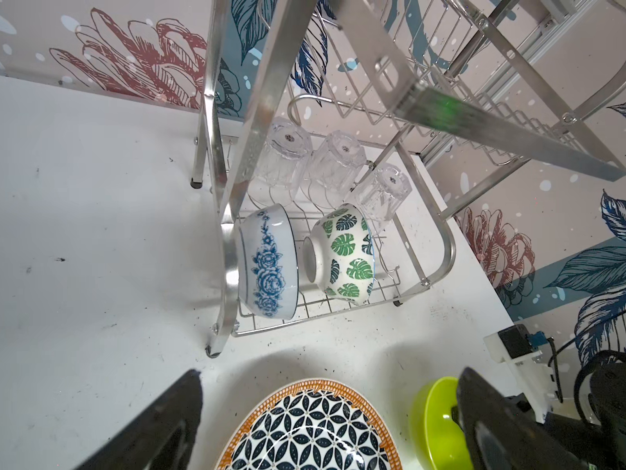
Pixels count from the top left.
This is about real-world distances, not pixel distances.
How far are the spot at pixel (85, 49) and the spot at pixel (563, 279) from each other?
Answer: 38.6 inches
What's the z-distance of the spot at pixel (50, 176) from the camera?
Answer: 13.1 inches
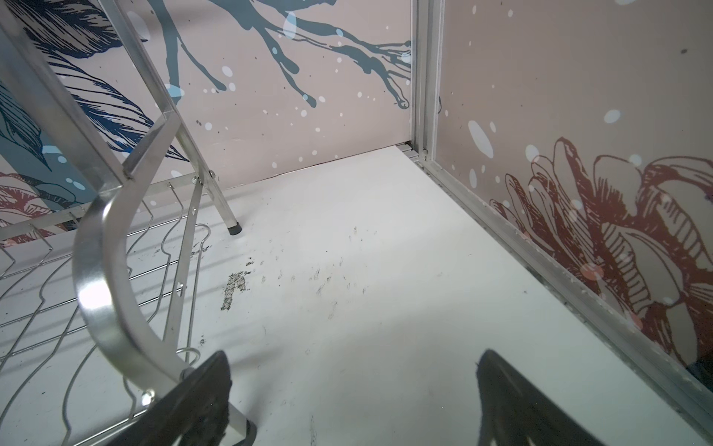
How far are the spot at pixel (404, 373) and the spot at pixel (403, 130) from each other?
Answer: 16.7 inches
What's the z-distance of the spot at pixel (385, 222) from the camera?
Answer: 12.5 inches
